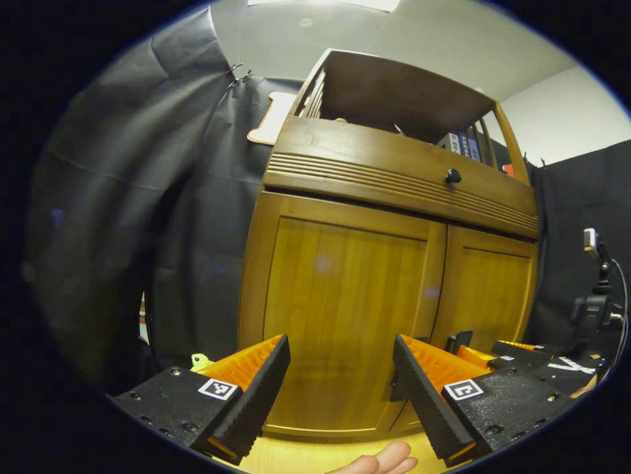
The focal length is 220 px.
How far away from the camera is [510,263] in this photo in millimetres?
264

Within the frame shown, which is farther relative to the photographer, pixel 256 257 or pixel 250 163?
pixel 250 163

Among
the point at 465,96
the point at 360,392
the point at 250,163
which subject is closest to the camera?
the point at 360,392

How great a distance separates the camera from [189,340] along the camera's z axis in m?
0.580

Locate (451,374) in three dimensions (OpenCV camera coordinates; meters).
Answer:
(0.067, 0.082, 0.073)

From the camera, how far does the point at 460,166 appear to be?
11.25 inches

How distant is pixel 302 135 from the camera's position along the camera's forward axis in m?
0.285

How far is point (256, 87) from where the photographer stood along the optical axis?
0.686 metres

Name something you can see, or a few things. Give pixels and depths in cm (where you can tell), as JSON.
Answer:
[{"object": "dark handle", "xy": [458, 340], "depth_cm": 21.6}, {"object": "dark knob", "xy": [453, 176], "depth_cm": 26.3}, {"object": "stand", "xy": [592, 311]}]

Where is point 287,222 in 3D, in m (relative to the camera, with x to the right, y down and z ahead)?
(-0.034, -0.021, 0.264)

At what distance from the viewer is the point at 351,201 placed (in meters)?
0.273

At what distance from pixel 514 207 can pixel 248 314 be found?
489mm

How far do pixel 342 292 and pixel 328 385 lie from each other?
0.167 meters

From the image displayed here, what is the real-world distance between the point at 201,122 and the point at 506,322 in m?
1.010

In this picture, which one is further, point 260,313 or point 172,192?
point 172,192

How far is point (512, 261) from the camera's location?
0.265 metres

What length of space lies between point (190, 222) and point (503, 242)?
80.1 centimetres

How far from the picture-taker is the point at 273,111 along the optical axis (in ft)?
2.249
